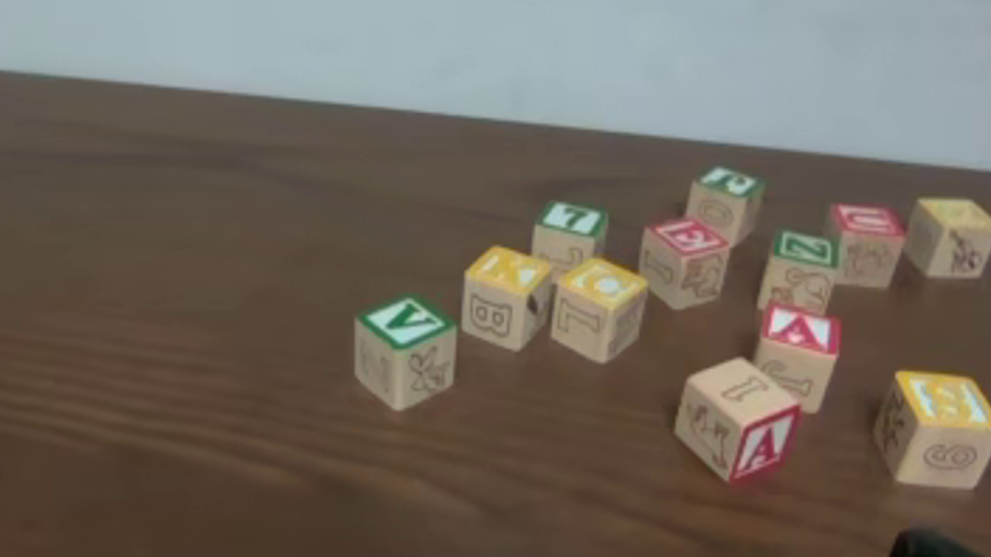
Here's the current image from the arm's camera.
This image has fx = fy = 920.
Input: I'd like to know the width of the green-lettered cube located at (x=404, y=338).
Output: 4.0 cm
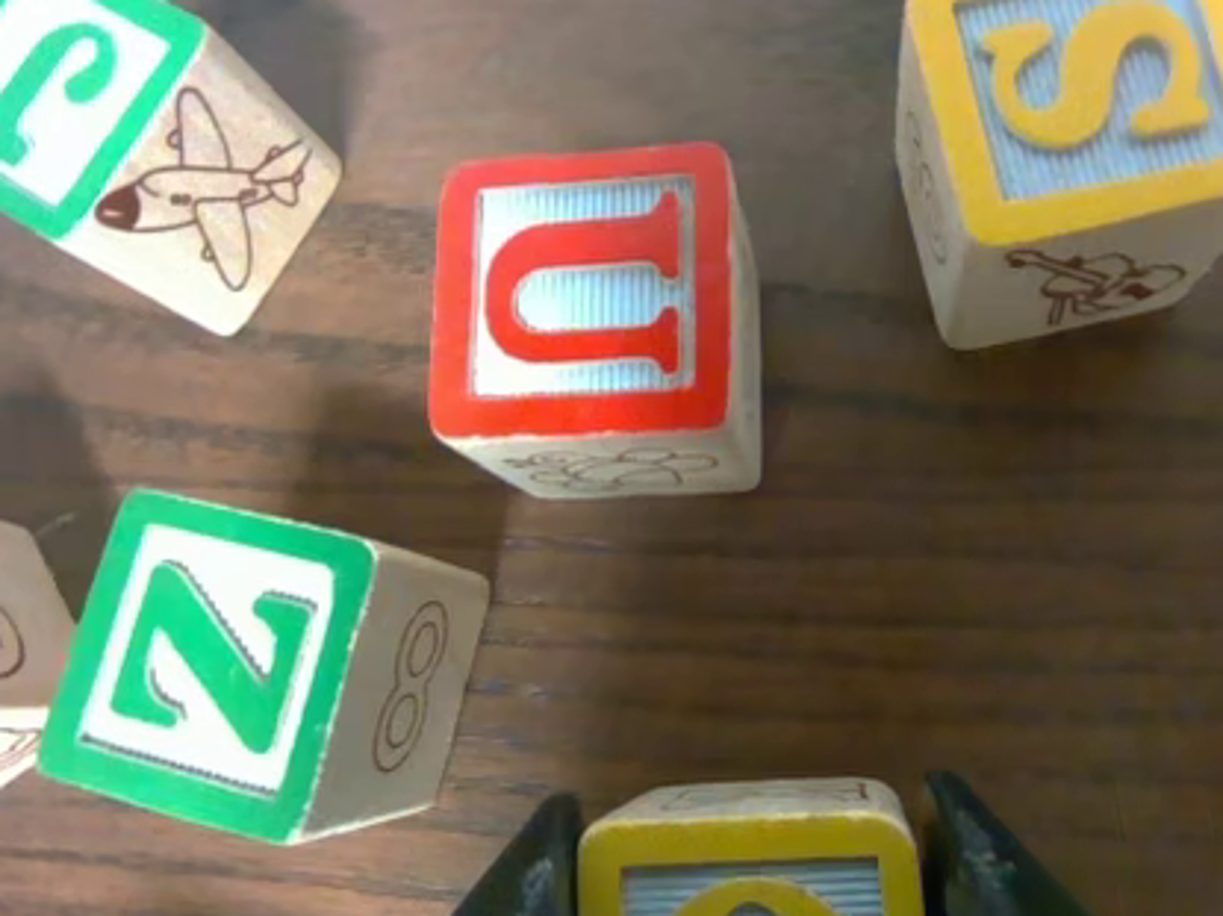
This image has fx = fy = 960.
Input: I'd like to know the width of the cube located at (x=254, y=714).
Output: 4.1 cm
